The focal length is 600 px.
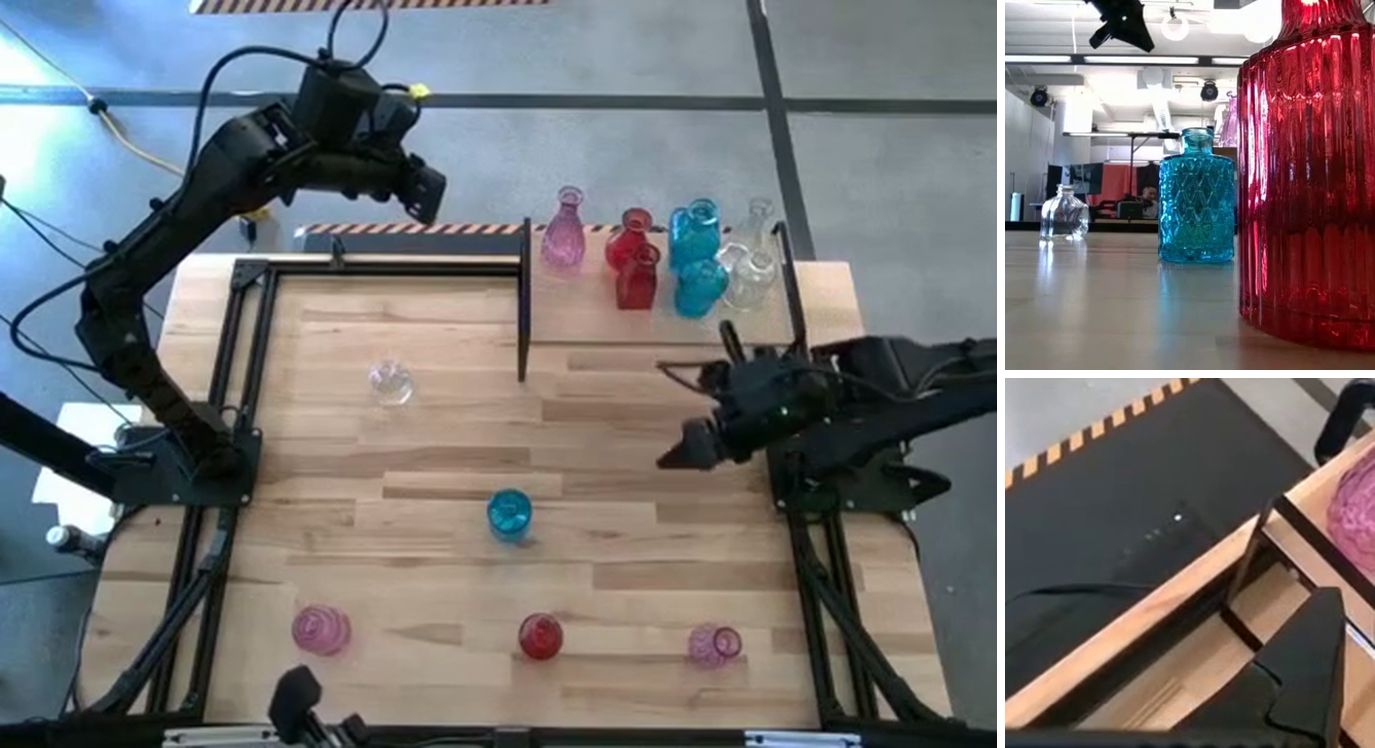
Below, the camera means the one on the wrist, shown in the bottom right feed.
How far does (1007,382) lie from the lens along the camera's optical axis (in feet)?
5.37

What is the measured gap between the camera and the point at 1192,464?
154.9cm

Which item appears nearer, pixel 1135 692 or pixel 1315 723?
pixel 1315 723

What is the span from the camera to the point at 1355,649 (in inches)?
19.19

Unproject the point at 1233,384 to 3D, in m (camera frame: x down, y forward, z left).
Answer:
(-0.522, 1.714, -0.126)

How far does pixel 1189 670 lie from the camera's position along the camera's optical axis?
47.2cm

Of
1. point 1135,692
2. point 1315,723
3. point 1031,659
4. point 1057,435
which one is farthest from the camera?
point 1057,435

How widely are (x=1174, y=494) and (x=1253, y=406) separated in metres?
0.40

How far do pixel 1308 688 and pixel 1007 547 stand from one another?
55.38 inches

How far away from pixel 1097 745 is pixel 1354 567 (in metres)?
0.29

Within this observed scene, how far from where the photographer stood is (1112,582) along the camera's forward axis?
0.91m

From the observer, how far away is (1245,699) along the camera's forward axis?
0.218ft

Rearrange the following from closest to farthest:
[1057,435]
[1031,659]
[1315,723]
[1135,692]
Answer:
[1315,723], [1135,692], [1031,659], [1057,435]

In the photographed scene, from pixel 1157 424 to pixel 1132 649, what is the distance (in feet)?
3.98

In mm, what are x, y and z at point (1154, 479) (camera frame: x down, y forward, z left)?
(-209, 1519, 83)

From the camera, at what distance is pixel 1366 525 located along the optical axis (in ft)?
1.07

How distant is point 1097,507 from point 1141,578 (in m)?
0.59

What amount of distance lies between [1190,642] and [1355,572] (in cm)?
19.4

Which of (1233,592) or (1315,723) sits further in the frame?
(1233,592)

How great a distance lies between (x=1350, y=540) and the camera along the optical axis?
1.120 ft

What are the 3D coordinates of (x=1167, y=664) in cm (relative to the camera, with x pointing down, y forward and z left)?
(7.7, 47.4, 1.5)

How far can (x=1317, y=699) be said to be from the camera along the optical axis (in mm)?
65

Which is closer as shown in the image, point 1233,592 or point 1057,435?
point 1233,592
